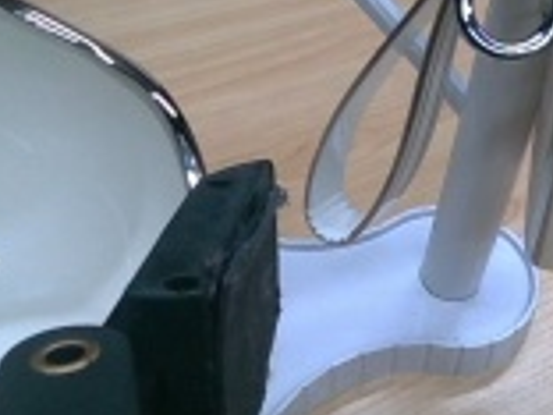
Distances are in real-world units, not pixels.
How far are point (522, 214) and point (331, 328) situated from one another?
9.6cm

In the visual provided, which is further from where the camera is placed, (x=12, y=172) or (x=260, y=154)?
(x=260, y=154)

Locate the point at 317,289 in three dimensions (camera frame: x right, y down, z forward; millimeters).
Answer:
(14, 26, 246)

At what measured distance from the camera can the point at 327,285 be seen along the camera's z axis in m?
0.247

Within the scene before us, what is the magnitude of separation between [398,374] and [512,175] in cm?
7.5

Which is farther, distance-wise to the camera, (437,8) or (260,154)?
(260,154)

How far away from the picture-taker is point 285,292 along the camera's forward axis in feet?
0.803

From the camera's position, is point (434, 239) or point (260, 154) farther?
point (260, 154)

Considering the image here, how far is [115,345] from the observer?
7.2cm

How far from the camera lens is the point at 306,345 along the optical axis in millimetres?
232

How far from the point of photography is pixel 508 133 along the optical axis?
19.0cm

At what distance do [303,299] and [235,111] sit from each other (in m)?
0.107

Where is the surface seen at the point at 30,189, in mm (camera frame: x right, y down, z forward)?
(-66, -5, 220)

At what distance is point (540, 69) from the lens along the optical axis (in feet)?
0.565

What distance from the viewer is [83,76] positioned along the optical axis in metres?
0.201

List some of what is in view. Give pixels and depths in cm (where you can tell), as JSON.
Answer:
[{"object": "upright post", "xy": [487, 182], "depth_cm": 20.4}, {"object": "looped strap", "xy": [381, 111]}]

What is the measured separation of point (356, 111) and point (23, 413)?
132mm

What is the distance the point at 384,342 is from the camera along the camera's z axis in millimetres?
232
